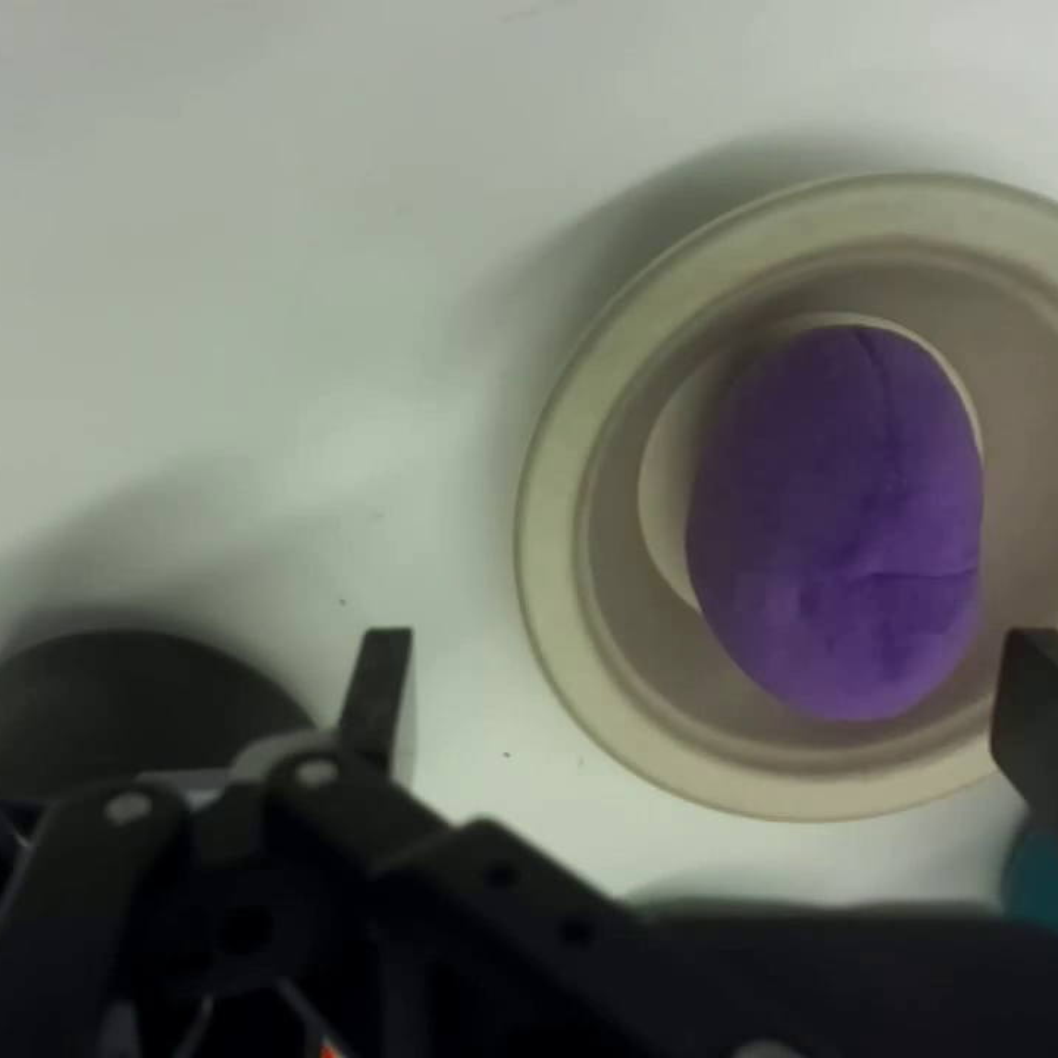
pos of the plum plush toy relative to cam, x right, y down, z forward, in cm (7.0, -0.1, 21.7)
